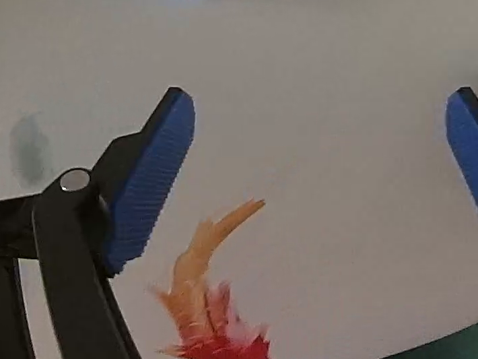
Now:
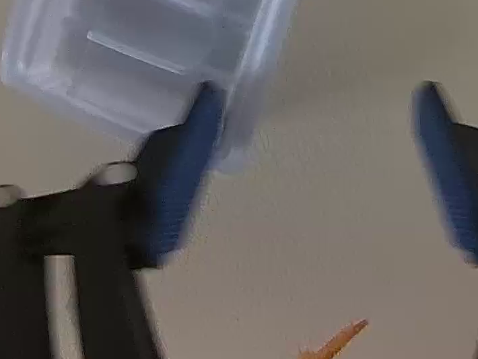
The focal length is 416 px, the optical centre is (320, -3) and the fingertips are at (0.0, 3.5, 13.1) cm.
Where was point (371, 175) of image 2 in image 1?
[289, 64]
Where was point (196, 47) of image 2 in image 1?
out of view
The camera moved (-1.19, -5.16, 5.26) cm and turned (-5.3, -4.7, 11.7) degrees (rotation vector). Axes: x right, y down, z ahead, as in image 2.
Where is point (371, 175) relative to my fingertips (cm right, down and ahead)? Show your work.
In image 1: (289, 64)
Lens distortion: too large to triangulate
Depth by eye ≈ 14.0 cm
Right of the camera ≈ 1.9 cm
Down from the camera ≈ 6.5 cm
Offset = (right, down, depth) - fingertips = (1.9, 6.5, 14.0) - (0.0, 3.5, 13.1) = (1.9, 3.0, 0.9) cm
Between the fingers? no
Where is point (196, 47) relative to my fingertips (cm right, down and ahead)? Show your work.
In image 1: out of view, so can't triangulate
Depth by eye ≈ 14.0 cm
Right of the camera ≈ -4.3 cm
Down from the camera ≈ 1.8 cm
Offset = (right, down, depth) - fingertips = (-4.3, 1.8, 14.0) - (0.0, 3.5, 13.1) = (-4.3, -1.7, 0.9) cm
Between the fingers? maybe
